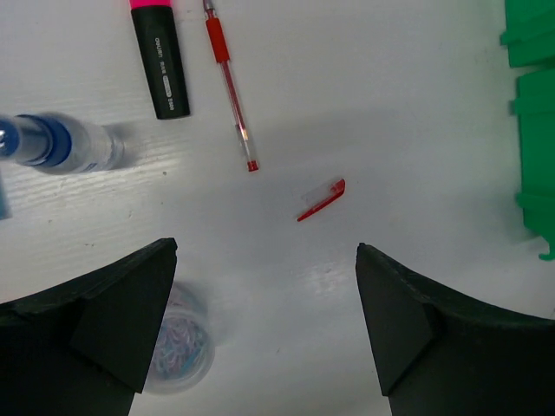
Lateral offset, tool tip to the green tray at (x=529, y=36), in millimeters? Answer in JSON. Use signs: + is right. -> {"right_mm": 210}
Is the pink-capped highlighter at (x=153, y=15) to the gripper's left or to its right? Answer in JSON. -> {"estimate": "left"}
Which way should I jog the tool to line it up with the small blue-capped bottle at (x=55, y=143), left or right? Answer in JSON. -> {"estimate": "left"}
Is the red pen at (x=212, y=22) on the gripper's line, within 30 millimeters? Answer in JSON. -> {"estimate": false}
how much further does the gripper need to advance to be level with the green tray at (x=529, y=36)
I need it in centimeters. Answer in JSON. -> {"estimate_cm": 20.5}
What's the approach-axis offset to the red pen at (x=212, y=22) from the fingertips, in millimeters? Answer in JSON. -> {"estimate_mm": 175}
